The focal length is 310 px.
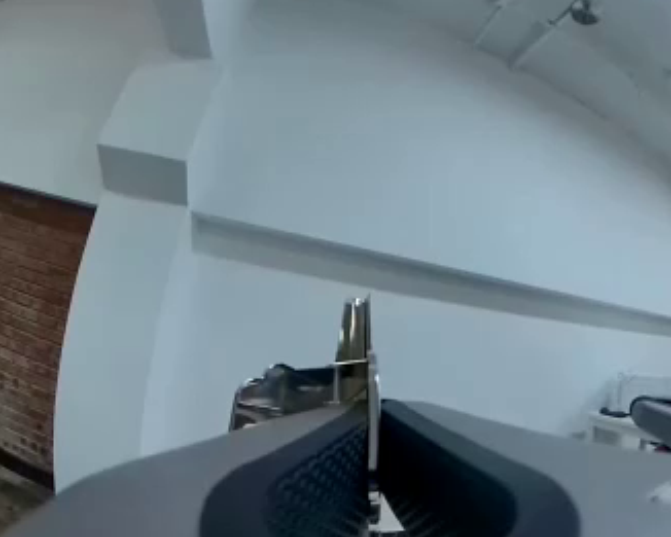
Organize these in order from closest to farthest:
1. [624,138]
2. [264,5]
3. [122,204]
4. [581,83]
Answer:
[122,204] < [264,5] < [581,83] < [624,138]

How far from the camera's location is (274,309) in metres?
1.405

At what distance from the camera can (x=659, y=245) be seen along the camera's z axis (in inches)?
69.07

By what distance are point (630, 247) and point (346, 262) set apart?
2.093 m

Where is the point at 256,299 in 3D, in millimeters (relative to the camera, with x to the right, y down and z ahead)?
(-358, 140, 1398)

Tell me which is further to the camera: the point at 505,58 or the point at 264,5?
the point at 505,58

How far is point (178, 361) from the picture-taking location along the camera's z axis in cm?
130.5

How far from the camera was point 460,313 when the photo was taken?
1541 mm

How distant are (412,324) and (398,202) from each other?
0.602 m

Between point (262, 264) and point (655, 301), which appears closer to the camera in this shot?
point (262, 264)

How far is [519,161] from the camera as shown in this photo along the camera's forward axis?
5.180ft

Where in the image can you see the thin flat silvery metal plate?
[357, 342]

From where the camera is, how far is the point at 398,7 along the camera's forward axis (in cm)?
158.0

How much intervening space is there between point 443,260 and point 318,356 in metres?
0.738

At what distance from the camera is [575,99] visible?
1808mm

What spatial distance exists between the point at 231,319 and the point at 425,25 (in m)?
2.106

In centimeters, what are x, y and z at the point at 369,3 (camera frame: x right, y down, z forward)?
(17.4, -170.2, 158.8)

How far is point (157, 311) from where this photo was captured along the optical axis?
3.797 ft
